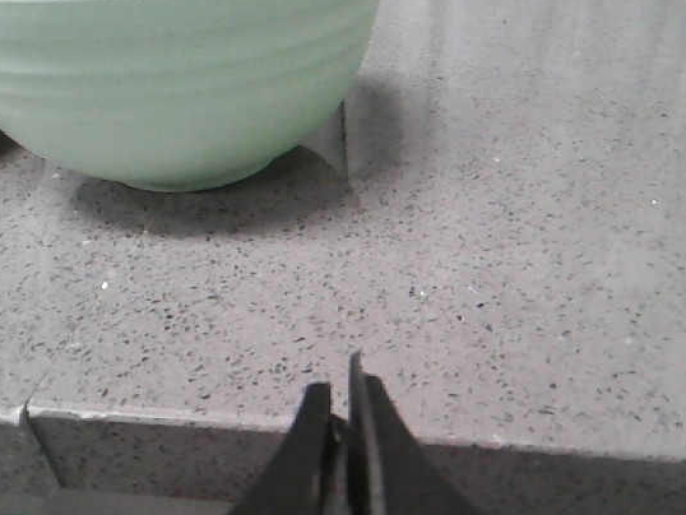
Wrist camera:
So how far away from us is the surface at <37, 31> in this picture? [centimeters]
Its depth is about 19.0 centimeters.
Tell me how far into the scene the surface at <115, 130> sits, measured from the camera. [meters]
Maybe 0.219 meters.
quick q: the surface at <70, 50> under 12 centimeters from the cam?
no
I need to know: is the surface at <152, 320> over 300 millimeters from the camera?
no
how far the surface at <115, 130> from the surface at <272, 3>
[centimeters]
It's about 7.0 centimeters.
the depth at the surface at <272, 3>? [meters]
0.200 meters, roughly.
